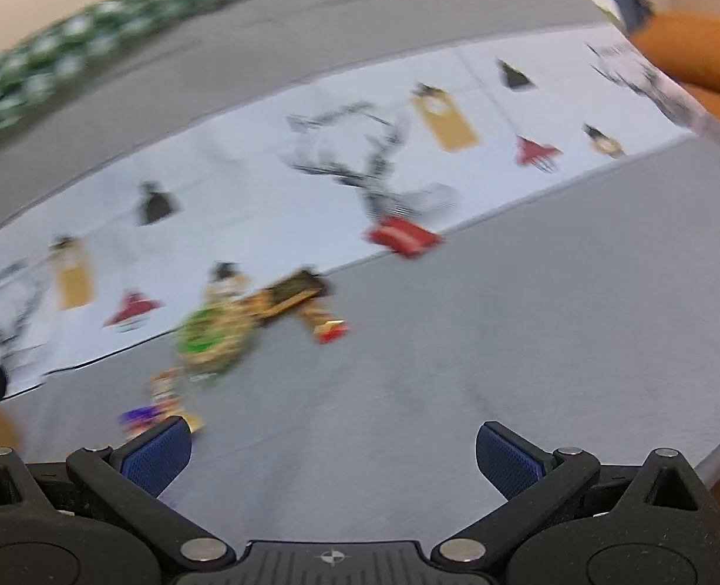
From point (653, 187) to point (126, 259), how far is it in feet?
2.453

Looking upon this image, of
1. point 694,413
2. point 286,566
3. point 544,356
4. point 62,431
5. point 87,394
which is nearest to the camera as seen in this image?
point 286,566

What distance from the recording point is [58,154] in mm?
529

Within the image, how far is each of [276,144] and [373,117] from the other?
145 millimetres

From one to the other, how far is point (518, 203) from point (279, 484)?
440mm

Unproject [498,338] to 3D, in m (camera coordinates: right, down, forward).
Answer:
(0.118, 0.038, 0.362)

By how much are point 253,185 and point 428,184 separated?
237mm

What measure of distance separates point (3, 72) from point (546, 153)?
0.852 meters

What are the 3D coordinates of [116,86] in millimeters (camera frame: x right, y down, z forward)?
(-357, -317, 535)

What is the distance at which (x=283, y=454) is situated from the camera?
30.9 cm

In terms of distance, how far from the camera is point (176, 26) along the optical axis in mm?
542

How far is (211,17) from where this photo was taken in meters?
0.555

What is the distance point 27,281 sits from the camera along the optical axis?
0.545 meters

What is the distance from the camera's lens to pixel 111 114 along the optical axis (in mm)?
543

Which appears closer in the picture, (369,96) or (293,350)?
(293,350)

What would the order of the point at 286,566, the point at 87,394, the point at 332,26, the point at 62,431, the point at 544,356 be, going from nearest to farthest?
the point at 286,566
the point at 544,356
the point at 62,431
the point at 87,394
the point at 332,26

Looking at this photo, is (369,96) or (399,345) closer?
(399,345)

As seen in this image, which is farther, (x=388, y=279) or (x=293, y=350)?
(x=388, y=279)

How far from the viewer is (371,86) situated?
0.616m

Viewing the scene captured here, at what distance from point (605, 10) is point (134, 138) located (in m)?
0.961

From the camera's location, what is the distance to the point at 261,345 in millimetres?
420

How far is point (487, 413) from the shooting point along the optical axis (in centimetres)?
30.2

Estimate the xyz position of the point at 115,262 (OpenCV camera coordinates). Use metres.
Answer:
(-0.344, -0.046, 0.557)
